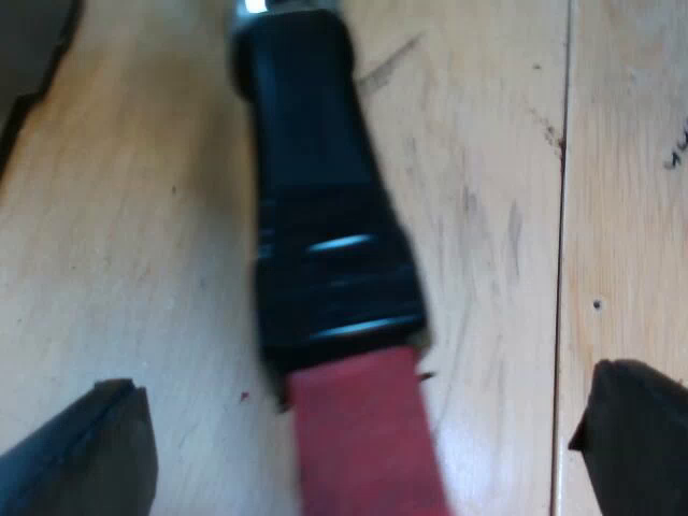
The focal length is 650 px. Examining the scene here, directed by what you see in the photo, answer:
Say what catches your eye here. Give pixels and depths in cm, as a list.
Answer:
- pale wooden worktop (140, 215): 28.5 cm

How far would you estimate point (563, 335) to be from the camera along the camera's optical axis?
0.272 meters

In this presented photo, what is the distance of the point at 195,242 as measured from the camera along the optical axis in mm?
282

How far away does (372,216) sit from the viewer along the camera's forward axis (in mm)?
101

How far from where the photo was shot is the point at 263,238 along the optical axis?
0.100m

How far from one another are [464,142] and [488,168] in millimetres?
17

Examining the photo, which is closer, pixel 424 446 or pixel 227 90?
pixel 424 446

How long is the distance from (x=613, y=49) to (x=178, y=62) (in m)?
0.218

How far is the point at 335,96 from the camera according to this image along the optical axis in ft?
0.379

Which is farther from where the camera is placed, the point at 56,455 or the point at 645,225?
the point at 645,225

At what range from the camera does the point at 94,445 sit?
0.319ft

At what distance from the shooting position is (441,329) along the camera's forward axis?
0.272 metres

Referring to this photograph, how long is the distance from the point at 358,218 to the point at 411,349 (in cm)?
2.2

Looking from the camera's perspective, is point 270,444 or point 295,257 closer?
point 295,257

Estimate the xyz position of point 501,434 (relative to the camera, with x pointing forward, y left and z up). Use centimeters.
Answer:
(25.5, -5.8, -6.3)

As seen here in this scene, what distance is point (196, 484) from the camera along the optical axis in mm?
243

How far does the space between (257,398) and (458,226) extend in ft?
0.378

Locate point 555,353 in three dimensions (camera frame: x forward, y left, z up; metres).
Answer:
(0.270, -0.083, -0.033)
